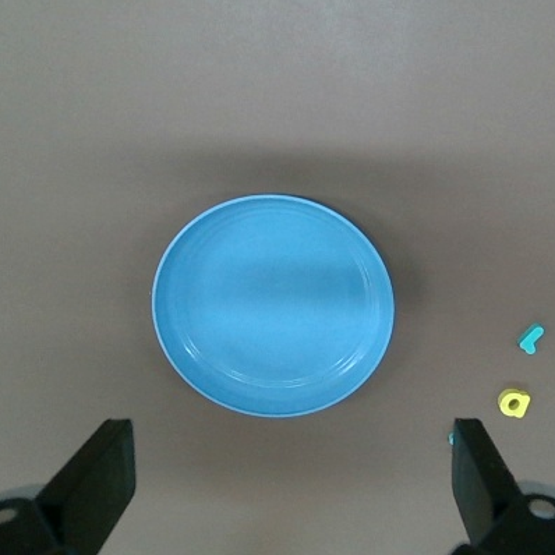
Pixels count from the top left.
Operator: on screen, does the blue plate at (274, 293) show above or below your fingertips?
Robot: Above.
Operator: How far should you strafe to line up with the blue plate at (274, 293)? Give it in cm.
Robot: Left 3.7 cm.
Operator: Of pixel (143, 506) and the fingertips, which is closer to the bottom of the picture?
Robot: Pixel (143, 506).
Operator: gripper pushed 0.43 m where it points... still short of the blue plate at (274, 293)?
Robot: No.
